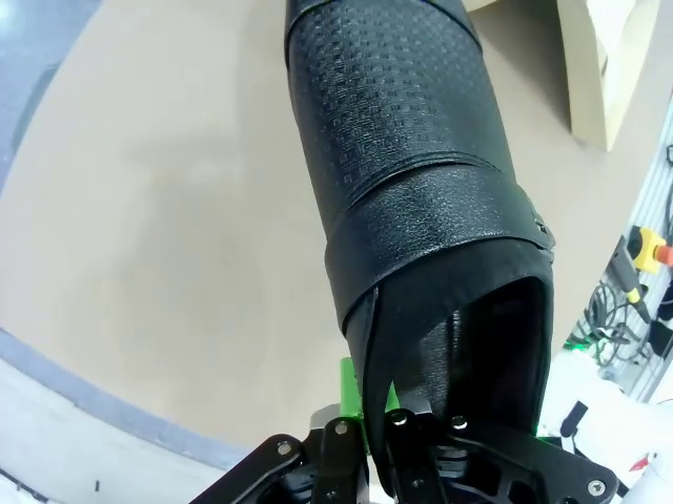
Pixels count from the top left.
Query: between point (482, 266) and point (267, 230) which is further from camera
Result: Point (267, 230).
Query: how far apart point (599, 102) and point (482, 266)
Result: About 31.0 cm.
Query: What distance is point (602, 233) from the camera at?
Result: About 38.6 cm.
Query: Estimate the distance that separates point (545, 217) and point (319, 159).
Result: About 32.7 cm.
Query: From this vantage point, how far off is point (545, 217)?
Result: About 35.6 cm.
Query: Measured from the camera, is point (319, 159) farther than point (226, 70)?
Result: No.
